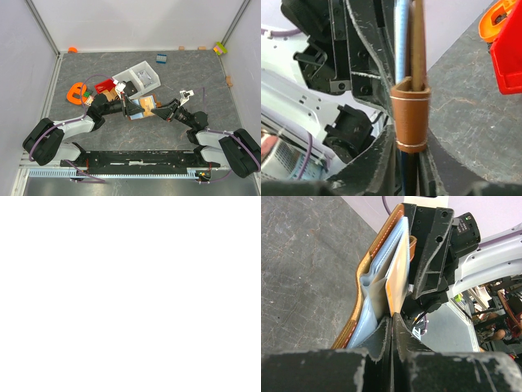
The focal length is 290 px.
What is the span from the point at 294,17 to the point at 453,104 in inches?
12.98

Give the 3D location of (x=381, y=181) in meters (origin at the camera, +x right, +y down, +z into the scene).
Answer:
(-0.003, 0.023, 0.078)

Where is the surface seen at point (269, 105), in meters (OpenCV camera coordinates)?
(-0.210, 0.013, 0.508)

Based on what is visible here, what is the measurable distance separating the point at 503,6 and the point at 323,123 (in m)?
0.428

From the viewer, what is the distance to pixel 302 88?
516mm

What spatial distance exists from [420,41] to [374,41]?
0.115 m

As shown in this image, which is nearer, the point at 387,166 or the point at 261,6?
the point at 387,166

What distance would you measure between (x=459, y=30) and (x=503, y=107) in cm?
43.3

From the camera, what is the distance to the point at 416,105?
9.9 centimetres

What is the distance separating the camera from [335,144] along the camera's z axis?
1.686 ft

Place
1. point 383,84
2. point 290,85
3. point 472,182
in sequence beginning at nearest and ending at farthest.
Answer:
point 472,182 → point 383,84 → point 290,85

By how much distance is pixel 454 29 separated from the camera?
2.613 ft

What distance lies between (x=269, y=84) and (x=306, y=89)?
2.33 inches

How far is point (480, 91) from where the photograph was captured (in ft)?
1.618

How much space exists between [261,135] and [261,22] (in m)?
0.449

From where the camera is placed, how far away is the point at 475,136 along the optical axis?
42.6cm

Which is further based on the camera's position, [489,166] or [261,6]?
[261,6]

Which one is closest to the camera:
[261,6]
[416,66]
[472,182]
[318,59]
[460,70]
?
[472,182]

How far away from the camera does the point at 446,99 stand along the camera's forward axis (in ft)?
1.885

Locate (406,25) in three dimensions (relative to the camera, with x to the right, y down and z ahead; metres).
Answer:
(0.005, -0.025, 0.098)

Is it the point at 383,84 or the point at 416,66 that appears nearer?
the point at 416,66

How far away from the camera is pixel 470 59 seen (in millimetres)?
598

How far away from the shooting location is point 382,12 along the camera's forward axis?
22.3 cm
